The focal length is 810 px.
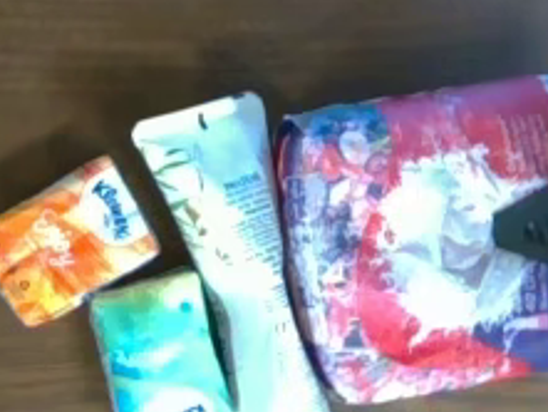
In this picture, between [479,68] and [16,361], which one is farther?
[479,68]

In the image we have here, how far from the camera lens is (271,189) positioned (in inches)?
14.29

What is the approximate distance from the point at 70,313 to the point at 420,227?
0.551 feet

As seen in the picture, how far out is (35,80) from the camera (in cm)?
38.2

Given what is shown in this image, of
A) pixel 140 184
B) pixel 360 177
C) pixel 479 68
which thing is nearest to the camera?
pixel 360 177

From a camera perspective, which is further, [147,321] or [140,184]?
[140,184]

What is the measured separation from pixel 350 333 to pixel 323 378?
0.025 m

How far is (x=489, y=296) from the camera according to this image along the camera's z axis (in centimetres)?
36.5

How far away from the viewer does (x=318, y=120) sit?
0.360 m

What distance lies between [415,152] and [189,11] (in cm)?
13.0

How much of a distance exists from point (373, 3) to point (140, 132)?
0.473ft

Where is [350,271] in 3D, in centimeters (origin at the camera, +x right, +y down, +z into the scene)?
(3.1, 2.8, 35.7)

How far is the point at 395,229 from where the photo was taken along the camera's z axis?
1.178 feet

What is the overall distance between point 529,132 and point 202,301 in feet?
0.525

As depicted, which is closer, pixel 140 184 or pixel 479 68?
pixel 140 184

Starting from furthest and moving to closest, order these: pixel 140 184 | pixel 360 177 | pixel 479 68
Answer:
pixel 479 68
pixel 140 184
pixel 360 177

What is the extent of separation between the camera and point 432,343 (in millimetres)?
363

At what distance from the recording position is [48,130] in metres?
0.383

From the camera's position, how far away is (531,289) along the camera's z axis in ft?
1.214

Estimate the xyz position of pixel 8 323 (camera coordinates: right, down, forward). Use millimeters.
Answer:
(-130, 58, 379)

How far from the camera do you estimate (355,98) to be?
0.416m

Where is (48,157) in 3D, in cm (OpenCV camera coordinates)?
(-11.0, -2.4, 38.3)

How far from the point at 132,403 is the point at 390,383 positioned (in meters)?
0.115
